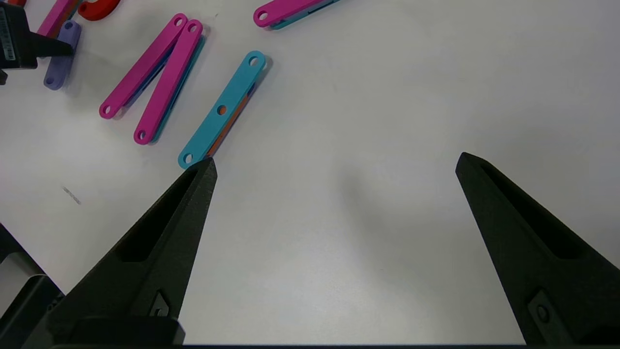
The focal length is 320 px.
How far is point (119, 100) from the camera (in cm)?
30.8
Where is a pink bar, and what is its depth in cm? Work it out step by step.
Location: (179, 58)
Endpoints: (139, 143), (197, 20)
Apparent span = sqrt((197 - 139)^2 + (143 - 20)^2) = 136 px
Physical span ≈ 12.8 cm
Depth = focal length * physical span / apparent span = 320 * 12.8 / 136 = 30.1 cm
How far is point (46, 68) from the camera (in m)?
0.369
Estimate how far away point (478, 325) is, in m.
0.193
